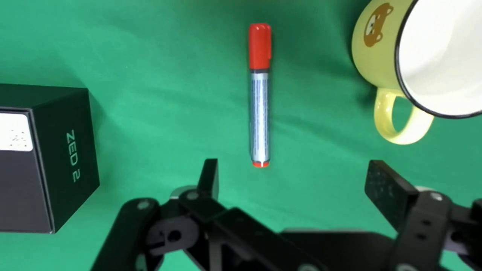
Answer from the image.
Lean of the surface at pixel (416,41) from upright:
86 degrees
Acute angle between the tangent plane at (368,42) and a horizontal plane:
89 degrees
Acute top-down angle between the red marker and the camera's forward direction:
3 degrees
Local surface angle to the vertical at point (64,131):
1 degree
